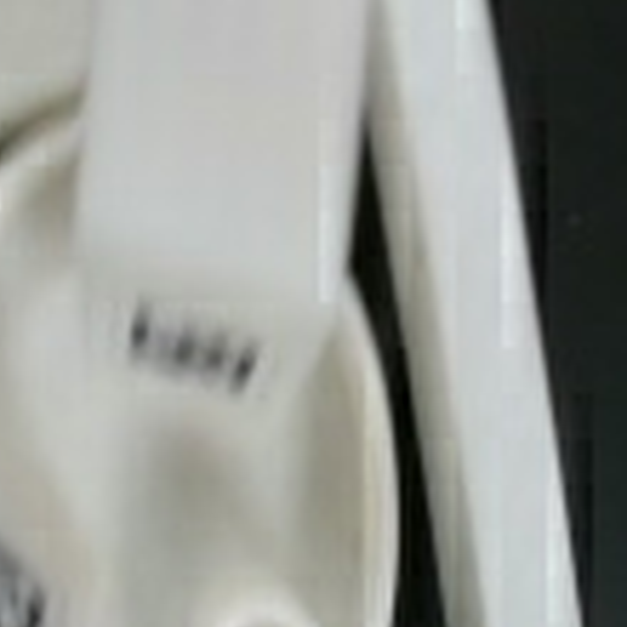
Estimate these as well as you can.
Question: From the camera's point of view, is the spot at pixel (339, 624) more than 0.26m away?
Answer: no

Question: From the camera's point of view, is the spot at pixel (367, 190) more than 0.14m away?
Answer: yes

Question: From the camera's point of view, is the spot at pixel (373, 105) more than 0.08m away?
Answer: yes

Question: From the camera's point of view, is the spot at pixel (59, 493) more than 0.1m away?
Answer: yes

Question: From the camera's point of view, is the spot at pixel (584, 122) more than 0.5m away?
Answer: no

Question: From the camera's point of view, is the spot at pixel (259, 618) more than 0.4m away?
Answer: no

